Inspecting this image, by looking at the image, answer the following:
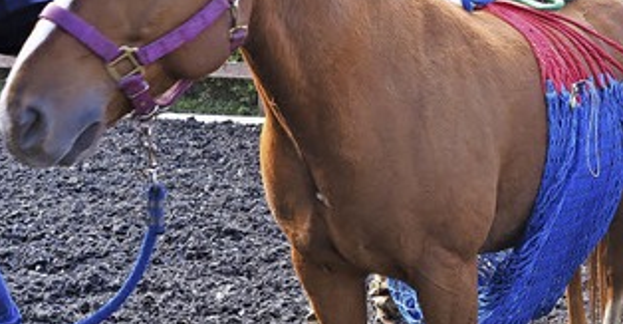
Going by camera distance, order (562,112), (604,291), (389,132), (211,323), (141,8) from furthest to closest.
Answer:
(211,323)
(604,291)
(562,112)
(389,132)
(141,8)

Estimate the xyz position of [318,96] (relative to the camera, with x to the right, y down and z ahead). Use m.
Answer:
(0.02, -0.17, 2.23)

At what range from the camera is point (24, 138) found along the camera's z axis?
5.92 ft

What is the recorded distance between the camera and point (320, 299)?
266 centimetres

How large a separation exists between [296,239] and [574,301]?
5.39ft

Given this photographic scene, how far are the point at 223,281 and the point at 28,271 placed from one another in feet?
3.68

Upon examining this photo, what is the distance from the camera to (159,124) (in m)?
8.76

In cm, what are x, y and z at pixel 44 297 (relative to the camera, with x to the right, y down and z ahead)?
(-133, 68, 469)

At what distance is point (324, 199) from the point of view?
2.36 metres

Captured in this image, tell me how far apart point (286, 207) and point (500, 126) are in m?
0.69

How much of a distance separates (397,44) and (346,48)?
0.66ft

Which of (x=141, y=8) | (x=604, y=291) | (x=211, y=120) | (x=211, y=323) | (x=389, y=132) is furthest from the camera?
(x=211, y=120)

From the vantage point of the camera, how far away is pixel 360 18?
2290 mm

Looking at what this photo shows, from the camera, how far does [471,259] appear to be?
2495 mm

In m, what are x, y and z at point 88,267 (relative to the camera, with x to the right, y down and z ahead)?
(-1.22, 0.58, 5.10)

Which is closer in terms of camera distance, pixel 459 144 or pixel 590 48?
pixel 459 144

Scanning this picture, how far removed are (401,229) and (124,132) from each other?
22.4 feet

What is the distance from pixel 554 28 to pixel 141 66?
5.89ft

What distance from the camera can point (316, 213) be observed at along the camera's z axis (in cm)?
242

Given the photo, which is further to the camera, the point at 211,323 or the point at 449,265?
the point at 211,323

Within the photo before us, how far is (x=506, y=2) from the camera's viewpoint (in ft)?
10.7

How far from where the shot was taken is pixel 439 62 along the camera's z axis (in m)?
2.48

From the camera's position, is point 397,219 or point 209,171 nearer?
point 397,219
